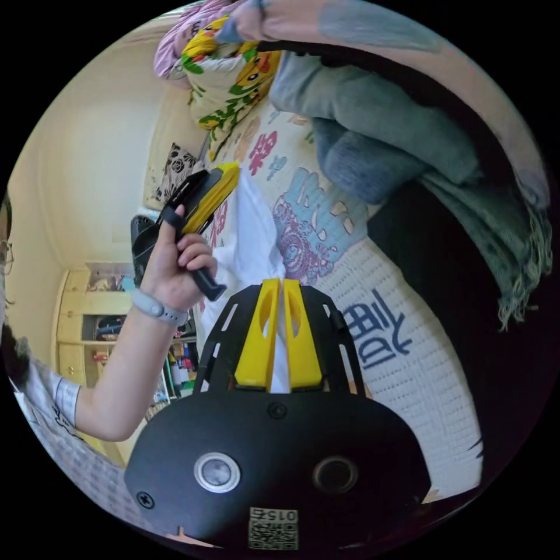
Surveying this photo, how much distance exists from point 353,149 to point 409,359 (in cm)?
18.6

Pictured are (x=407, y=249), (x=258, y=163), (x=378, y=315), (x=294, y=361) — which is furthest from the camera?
(x=258, y=163)

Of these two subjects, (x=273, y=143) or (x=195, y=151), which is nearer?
(x=273, y=143)

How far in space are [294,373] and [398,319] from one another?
0.117m

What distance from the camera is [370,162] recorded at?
9.7cm

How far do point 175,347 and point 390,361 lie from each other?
2842mm

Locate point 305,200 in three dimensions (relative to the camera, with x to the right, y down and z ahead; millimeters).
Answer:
(35, -119, 212)

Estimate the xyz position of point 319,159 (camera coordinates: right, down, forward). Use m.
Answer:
(0.041, -0.134, 0.144)

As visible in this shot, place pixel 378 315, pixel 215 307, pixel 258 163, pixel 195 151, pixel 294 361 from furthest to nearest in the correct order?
pixel 195 151 → pixel 215 307 → pixel 258 163 → pixel 378 315 → pixel 294 361

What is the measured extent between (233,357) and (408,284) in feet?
0.481

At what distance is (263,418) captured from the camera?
0.042 metres

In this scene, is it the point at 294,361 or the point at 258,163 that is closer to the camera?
the point at 294,361

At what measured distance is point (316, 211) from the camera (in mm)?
199

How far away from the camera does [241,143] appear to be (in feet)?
1.465

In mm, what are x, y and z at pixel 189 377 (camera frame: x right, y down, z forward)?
(-1521, 1534, 2246)

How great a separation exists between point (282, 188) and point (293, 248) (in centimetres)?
11.9

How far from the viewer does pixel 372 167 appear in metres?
0.097

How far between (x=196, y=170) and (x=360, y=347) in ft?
5.148

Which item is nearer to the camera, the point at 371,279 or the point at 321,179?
the point at 371,279

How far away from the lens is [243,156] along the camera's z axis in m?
0.414

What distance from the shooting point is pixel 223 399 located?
47 millimetres

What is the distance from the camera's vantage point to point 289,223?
23.6 centimetres

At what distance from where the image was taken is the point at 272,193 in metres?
0.277
